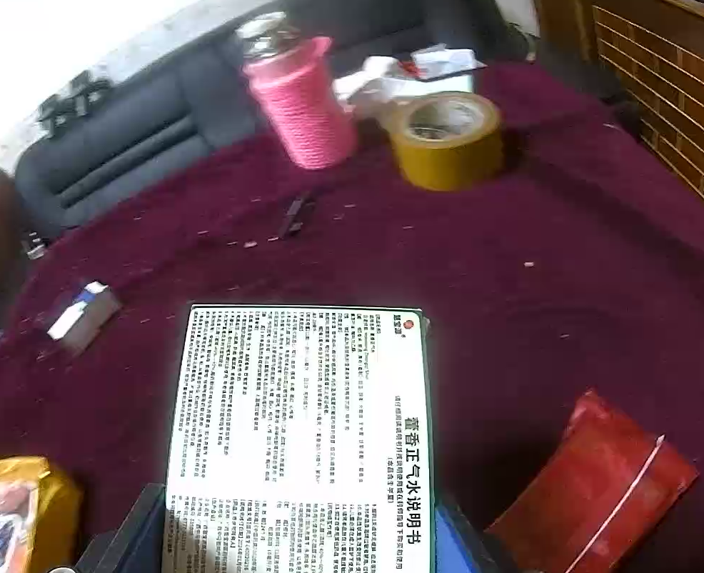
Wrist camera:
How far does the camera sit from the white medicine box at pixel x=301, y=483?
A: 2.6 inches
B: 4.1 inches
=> B
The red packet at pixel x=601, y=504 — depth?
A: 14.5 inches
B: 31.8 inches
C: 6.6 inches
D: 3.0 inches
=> C
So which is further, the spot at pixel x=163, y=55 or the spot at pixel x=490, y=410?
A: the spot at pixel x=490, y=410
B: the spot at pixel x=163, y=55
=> B
